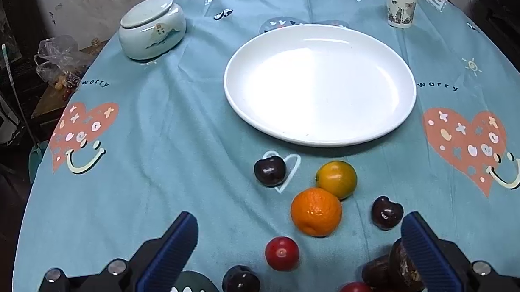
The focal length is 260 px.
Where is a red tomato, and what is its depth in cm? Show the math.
Position in the image: (280, 251)
Opposite edges: (264, 253), (299, 253)
Span in pixels = 299 - 264 = 35 px
Actual span: about 2.9 cm
Depth = focal length * actual span / span in pixels = 260 * 2.9 / 35 = 21.5 cm
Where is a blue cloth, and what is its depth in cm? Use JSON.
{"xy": [179, 149], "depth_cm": 28.8}
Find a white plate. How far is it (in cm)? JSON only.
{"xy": [306, 84], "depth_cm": 35.3}
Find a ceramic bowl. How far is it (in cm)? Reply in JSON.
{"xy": [153, 26], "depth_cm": 36.4}
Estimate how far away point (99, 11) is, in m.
0.896
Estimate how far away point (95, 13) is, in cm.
89.5
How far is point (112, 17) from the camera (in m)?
0.945
